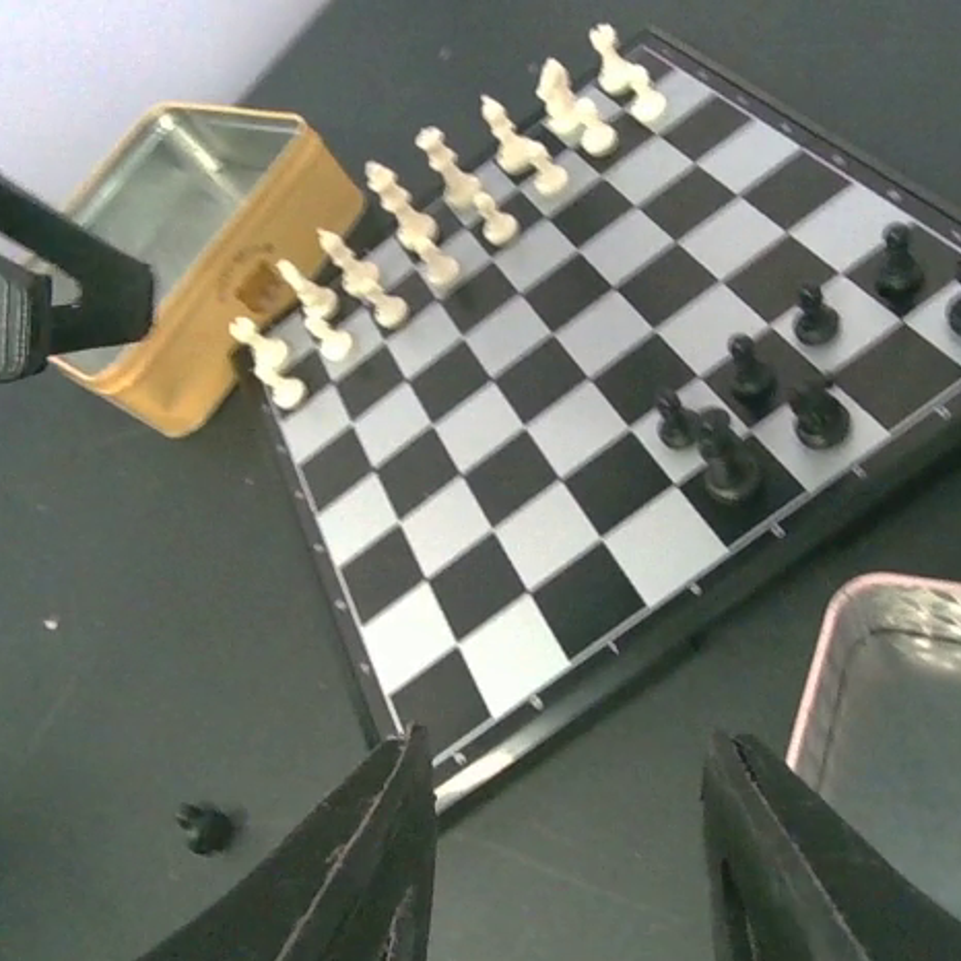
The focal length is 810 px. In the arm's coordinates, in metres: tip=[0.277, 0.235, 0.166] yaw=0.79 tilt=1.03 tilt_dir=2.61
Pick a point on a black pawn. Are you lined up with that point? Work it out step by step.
Black pawn: pixel (815, 324)
Going straight down, the gripper lands at: (785, 887)
Error right in the picture: about 0.038 m
Error up in the picture: about 0.172 m
Picture right, in the arm's axes = (cos(yaw), sin(yaw)) = (cos(0.79), sin(0.79)) = (0.704, 0.710)
Picture up, in the arm's axes = (-sin(yaw), cos(yaw)) = (-0.710, 0.704)
Move = error right * picture right + error up * picture up = 0.038 * (0.704, 0.710) + 0.172 * (-0.710, 0.704) = (-0.095, 0.148) m
Goal = tip + move = (0.277, 0.235) + (-0.095, 0.148) = (0.182, 0.383) m
Length of the move = sqrt((-0.095)^2 + 0.148^2) = 0.176 m
Lined up (within 0.02 m)? 0.176 >= 0.02, so no
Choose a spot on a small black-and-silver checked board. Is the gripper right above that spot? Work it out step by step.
Small black-and-silver checked board: pixel (518, 551)
Going straight down, the gripper lands at: (785, 887)
Error right in the picture: about -0.077 m
Error up in the picture: about 0.111 m
Picture right, in the arm's axes = (cos(yaw), sin(yaw)) = (cos(0.79), sin(0.79)) = (0.704, 0.710)
Picture up, in the arm's axes = (-sin(yaw), cos(yaw)) = (-0.710, 0.704)
Move = error right * picture right + error up * picture up = -0.077 * (0.704, 0.710) + 0.111 * (-0.710, 0.704) = (-0.133, 0.023) m
Goal = tip + move = (0.277, 0.235) + (-0.133, 0.023) = (0.144, 0.258) m
Length of the move = sqrt((-0.133)^2 + 0.023^2) = 0.135 m
Lined up (within 0.02 m)? 0.135 >= 0.02, so no
